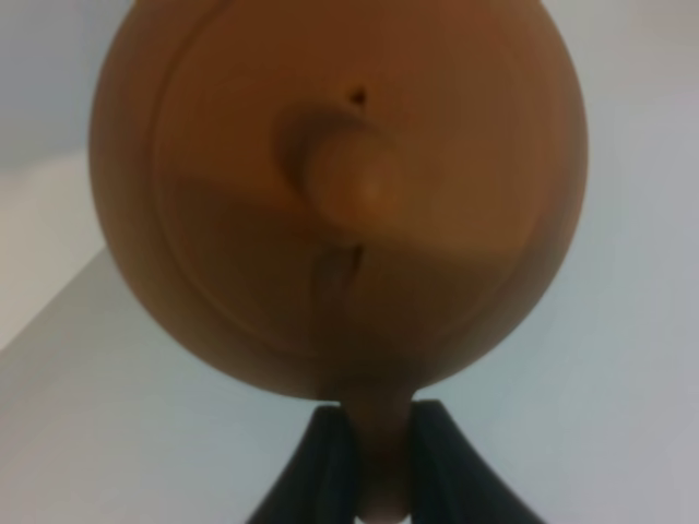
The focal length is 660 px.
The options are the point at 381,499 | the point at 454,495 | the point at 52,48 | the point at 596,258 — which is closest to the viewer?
the point at 454,495

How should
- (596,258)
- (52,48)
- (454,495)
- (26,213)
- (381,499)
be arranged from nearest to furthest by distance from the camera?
(454,495), (381,499), (52,48), (26,213), (596,258)

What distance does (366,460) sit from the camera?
109mm

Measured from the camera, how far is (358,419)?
0.360 ft

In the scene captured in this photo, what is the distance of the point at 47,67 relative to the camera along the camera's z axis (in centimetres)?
19.0

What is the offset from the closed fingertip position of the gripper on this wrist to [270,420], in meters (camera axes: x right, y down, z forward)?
(-0.043, 0.048, 0.209)

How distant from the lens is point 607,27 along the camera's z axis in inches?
10.32

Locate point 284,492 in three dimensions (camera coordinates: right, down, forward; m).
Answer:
(-0.009, 0.030, 0.087)

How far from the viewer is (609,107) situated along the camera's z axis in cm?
26.8

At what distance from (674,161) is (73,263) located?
0.249 meters

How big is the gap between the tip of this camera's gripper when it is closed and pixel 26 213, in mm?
166

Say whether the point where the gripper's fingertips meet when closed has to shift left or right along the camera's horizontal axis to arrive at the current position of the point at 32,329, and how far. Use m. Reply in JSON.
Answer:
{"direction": "left", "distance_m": 0.137}

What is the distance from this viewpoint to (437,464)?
92 mm

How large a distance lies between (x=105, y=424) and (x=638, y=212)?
273 mm

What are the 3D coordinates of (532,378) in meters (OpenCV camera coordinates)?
(0.086, 0.055, 0.318)

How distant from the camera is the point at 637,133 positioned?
271mm

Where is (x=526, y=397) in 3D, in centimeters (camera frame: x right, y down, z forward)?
(8.4, 6.5, 32.2)

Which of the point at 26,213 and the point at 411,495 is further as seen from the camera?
the point at 26,213

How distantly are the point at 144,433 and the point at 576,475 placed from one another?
22.1cm

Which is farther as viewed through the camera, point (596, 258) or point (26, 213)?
point (596, 258)

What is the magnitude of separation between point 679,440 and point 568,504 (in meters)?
0.065

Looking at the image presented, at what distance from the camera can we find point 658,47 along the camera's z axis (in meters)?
0.264

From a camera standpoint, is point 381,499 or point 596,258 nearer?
point 381,499

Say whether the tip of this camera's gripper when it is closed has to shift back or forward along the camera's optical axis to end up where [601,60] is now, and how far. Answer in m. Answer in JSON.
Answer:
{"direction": "forward", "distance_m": 0.144}

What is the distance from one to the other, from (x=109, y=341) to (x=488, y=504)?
0.271 meters

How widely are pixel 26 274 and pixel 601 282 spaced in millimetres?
238

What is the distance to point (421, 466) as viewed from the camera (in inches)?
3.87
